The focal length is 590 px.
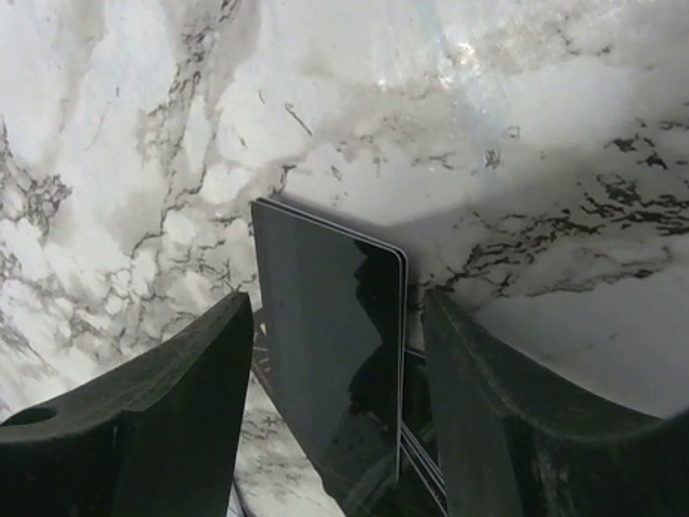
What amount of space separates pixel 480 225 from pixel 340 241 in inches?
1.64

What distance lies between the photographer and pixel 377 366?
0.171 metres

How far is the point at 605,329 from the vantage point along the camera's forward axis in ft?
0.404

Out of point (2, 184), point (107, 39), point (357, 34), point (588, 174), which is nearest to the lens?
point (588, 174)

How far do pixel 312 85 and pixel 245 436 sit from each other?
6.62 inches

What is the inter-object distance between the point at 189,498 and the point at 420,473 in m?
0.105

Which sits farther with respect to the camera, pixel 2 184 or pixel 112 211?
pixel 2 184

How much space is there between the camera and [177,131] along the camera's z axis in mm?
193

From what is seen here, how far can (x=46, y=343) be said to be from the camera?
0.395 m

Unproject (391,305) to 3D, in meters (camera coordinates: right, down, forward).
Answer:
(0.013, 0.012, 0.157)

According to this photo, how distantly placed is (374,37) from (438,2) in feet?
0.060

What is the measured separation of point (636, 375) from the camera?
0.123 meters

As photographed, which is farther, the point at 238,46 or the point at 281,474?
the point at 281,474

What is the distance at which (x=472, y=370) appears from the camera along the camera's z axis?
0.092 m

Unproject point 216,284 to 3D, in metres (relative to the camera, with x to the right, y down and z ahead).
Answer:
(-0.048, 0.009, 0.219)

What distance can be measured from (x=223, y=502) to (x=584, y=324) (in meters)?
0.084

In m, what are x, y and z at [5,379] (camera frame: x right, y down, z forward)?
(-0.300, 0.107, 0.526)

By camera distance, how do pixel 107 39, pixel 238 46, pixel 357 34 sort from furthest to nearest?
1. pixel 107 39
2. pixel 238 46
3. pixel 357 34

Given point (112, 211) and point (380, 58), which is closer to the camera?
point (380, 58)

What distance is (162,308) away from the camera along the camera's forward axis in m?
0.257

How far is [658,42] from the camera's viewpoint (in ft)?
0.306

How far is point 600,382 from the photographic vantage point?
0.130 metres

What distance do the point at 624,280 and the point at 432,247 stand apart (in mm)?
45
